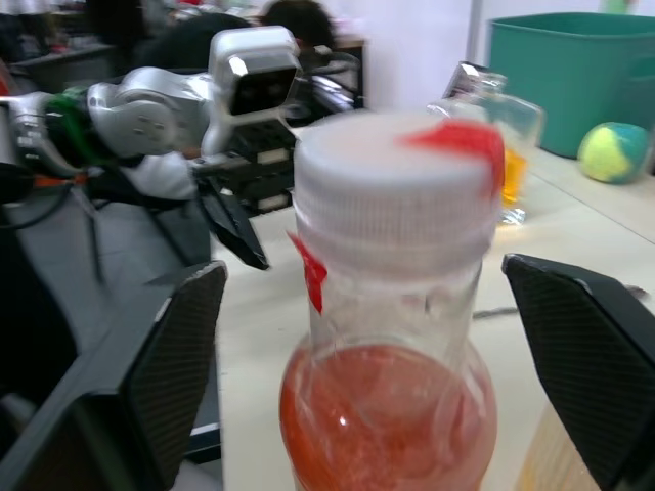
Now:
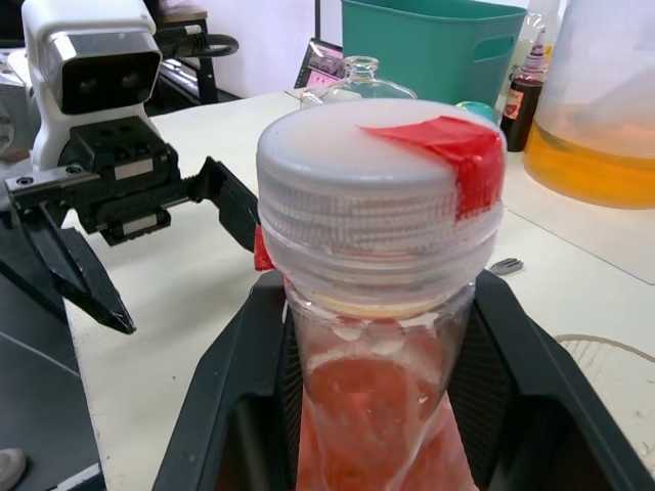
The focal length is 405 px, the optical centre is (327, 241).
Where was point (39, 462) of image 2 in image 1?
hidden
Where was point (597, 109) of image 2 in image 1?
out of view
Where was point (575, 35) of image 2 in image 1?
out of view
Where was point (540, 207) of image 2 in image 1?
out of view
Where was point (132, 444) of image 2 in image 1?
[243, 369]
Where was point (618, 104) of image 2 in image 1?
out of view
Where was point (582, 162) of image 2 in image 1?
out of view
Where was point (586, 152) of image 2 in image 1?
out of view
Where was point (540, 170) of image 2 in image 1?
out of view
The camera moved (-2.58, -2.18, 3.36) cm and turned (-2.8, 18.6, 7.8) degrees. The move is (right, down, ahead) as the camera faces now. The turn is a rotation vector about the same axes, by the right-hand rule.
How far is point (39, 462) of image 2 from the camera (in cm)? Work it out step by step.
Match in image 1: hidden, so can't triangulate
Estimated depth ≈ 87.6 cm
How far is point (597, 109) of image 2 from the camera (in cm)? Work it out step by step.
Match in image 1: out of view, so can't triangulate
Estimated depth ≈ 38.8 cm
